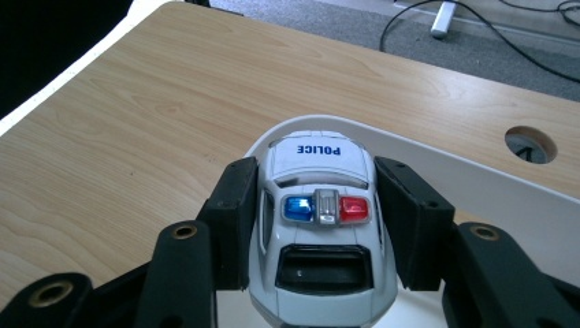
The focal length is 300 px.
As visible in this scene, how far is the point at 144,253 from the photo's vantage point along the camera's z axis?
0.880ft

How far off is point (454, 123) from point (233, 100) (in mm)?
259

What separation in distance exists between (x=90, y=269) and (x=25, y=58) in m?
0.984

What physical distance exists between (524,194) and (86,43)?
135.5 centimetres

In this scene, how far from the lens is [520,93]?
0.353m

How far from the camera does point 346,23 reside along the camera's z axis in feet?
4.884

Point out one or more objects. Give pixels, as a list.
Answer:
- toy police car (319, 226)

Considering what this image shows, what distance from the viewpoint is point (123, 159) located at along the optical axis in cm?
32.3

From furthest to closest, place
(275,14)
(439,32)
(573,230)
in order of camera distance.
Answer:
(275,14), (439,32), (573,230)

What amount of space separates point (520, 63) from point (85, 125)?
63.43 inches

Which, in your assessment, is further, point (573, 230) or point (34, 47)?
point (34, 47)

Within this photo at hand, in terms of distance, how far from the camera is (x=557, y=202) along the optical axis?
0.126 m

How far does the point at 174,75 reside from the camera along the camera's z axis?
392 millimetres

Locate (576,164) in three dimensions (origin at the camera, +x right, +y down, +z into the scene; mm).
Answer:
(290, 1, 299)

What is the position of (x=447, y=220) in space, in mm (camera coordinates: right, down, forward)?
(38, 14, 70)

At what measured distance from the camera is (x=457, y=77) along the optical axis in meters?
0.371

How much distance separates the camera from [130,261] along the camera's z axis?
0.264 meters

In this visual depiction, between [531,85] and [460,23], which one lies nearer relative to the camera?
[531,85]
